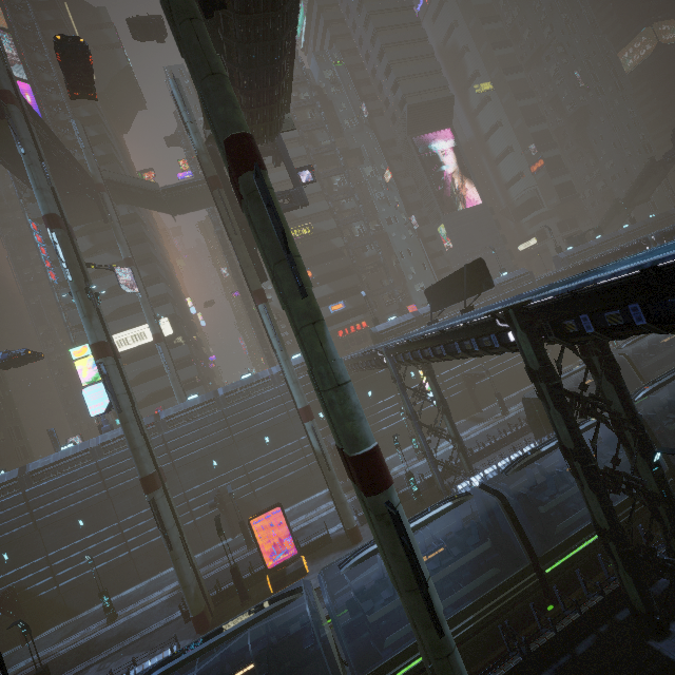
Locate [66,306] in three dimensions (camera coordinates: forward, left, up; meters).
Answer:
(46.75, 37.47, 4.31)

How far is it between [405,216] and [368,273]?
37.9ft

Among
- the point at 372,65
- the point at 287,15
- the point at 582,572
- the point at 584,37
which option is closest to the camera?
the point at 582,572

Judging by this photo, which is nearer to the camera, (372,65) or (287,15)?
(287,15)

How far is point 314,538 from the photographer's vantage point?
87.2 ft

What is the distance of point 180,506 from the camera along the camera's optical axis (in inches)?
1282

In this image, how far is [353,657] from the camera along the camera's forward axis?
13.4 metres

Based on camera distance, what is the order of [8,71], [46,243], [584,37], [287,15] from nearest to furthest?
1. [287,15]
2. [8,71]
3. [46,243]
4. [584,37]

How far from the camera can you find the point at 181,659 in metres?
11.6

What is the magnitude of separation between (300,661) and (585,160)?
104072mm

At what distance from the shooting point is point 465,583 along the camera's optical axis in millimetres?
14789

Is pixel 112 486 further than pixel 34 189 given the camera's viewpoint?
Yes

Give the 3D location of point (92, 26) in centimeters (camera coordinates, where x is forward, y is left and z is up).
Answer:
(5278, 3835, 4858)

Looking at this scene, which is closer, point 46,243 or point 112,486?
point 112,486

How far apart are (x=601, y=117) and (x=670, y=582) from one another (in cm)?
9333

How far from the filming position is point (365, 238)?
5216 centimetres

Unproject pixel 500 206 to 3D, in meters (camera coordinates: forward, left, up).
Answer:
(78.81, -38.05, 30.66)

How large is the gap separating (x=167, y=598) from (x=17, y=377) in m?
78.8

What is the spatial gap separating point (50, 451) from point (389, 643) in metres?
94.2

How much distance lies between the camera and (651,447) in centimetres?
1205

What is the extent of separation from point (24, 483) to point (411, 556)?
38.3 metres

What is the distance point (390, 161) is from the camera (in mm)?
59344

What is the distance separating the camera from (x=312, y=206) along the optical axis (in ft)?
163
